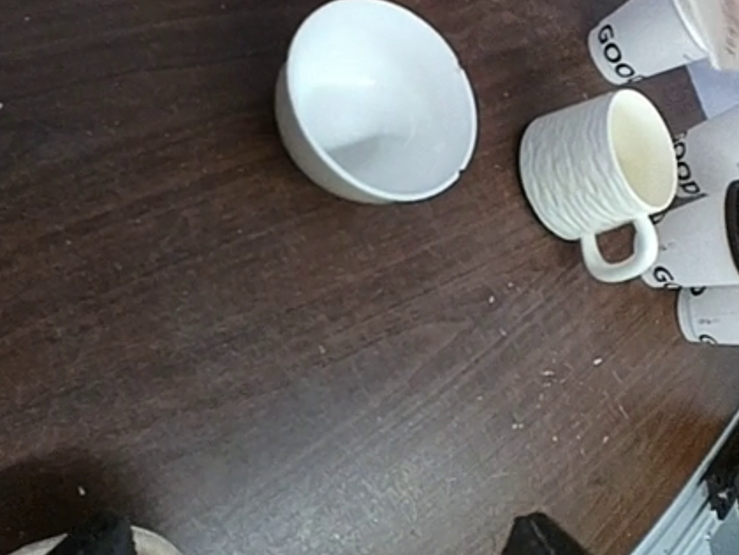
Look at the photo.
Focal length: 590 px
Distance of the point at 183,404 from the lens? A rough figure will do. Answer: 0.29 meters
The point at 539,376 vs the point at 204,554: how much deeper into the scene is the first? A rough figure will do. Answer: 0.13 meters
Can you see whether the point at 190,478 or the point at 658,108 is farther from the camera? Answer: The point at 658,108
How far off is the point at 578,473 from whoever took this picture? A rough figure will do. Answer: 0.43 meters
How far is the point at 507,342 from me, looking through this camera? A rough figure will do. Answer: 0.40 meters
